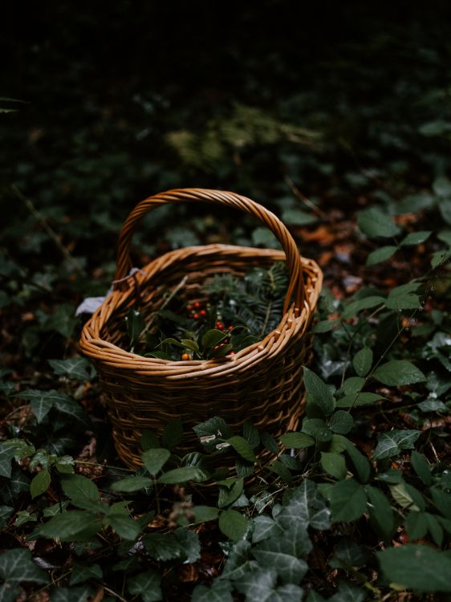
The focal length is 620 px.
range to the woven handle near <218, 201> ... 78.3 cm.
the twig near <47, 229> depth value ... 126.8 cm.
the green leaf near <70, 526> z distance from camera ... 64.8 cm.
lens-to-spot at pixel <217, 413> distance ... 75.4 cm.
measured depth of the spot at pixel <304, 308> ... 80.5 cm.
